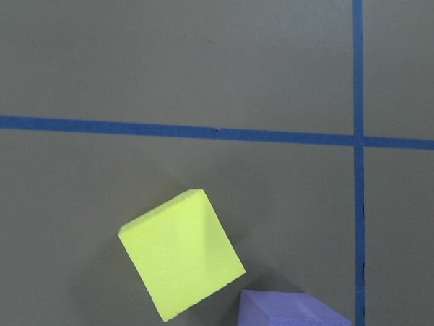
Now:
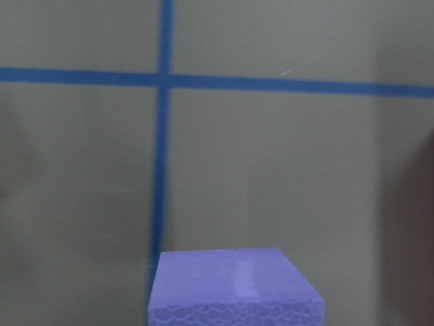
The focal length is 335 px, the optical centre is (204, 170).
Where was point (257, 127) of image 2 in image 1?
out of view
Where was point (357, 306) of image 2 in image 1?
out of view
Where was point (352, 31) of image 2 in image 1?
out of view
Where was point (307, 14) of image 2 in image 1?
out of view
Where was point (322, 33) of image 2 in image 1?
out of view
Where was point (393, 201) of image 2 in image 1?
out of view
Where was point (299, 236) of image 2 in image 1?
out of view
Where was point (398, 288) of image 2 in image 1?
out of view
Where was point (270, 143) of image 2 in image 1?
out of view
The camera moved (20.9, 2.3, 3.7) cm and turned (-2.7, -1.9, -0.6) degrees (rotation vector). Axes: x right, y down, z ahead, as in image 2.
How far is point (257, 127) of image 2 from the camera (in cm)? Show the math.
Same point in image 1: out of view, so can't triangulate
Depth by eye ~ 27.8 cm
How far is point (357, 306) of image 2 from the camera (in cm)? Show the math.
Same point in image 1: out of view, so can't triangulate
Depth by eye ~ 29.2 cm
